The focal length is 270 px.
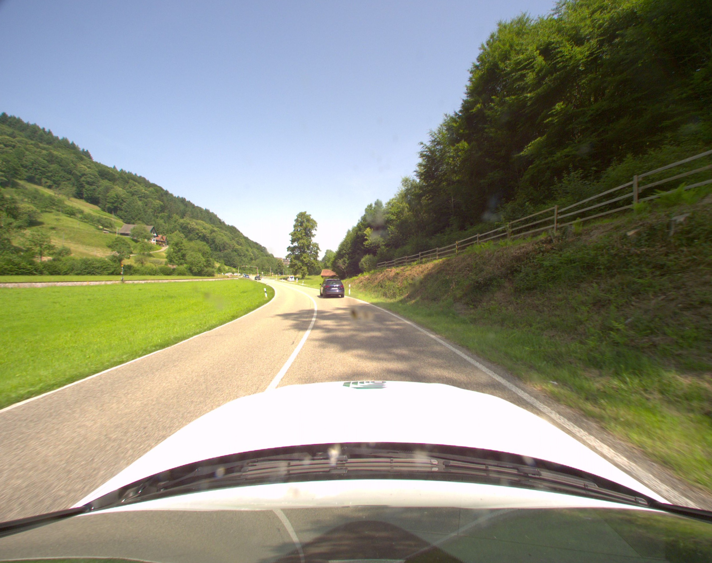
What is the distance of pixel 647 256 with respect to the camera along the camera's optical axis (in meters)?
5.31

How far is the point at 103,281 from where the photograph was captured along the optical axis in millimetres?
62299

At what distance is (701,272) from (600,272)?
1.77m

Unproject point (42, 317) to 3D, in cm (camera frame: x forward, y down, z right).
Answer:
(1840, 255, -2198)

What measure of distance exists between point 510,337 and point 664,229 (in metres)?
3.58

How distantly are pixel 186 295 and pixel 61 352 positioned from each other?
88.9ft

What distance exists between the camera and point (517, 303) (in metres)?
8.35

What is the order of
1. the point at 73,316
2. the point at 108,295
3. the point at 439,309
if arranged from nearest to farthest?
the point at 439,309 < the point at 73,316 < the point at 108,295

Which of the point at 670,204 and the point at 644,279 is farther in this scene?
the point at 670,204

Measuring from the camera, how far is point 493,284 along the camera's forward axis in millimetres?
10179

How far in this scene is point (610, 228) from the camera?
292 inches

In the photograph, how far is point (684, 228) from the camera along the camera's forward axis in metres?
4.95

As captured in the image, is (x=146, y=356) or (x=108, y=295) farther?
(x=108, y=295)

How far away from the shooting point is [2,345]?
463 inches

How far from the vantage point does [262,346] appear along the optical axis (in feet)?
20.8

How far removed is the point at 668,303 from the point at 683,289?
0.30m

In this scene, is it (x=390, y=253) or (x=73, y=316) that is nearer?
(x=73, y=316)

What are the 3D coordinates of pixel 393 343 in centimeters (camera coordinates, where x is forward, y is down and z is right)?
(631, 148, 78)

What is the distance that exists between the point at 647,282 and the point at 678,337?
4.90 feet

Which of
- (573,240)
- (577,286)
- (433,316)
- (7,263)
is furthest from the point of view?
(7,263)

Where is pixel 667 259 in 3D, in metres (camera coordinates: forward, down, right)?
(4.91, -0.37, 5.66)

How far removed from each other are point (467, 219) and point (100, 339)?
3135cm

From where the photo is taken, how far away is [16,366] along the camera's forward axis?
8630mm
